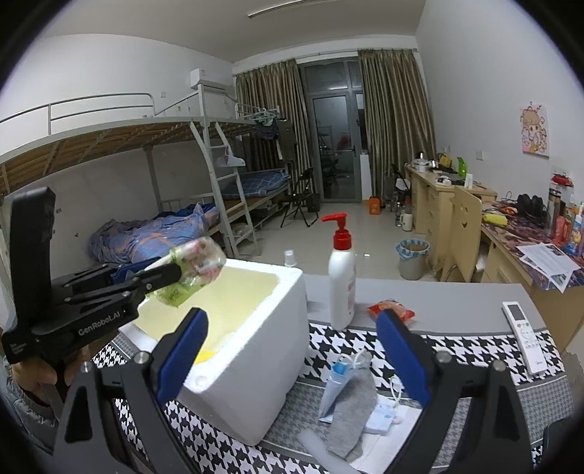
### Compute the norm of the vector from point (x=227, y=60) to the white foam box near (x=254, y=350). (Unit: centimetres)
~480.0 cm

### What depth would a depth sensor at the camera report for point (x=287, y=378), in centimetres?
~24.3 cm

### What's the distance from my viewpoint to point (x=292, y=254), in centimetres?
~39.0 cm

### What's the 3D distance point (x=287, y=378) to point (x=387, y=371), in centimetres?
~14.9 cm

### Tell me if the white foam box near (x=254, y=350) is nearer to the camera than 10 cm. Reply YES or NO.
NO

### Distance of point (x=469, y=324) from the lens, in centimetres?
~29.6 cm

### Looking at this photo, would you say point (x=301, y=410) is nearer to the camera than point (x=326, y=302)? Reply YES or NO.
YES

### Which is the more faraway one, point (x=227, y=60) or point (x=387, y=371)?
Point (x=227, y=60)

